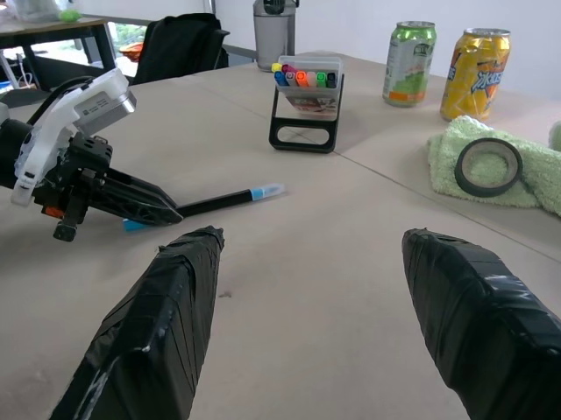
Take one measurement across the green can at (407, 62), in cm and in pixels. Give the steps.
Physical span ≈ 5.7 cm
Edges: (388, 60), (429, 66)
Span in the image = √((429 - 388)² + (66 - 60)²) = 41 px
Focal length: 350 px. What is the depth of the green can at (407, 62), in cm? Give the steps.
Depth = focal length × physical span / span in the image = 350 × 5.7 / 41 = 48.7 cm
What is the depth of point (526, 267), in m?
0.242
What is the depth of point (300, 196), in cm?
32.1
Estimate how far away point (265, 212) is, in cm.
30.2
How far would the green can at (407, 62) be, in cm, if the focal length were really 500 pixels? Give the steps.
Depth = focal length × physical span / span in the image = 500 × 5.7 / 41 = 69.5 cm
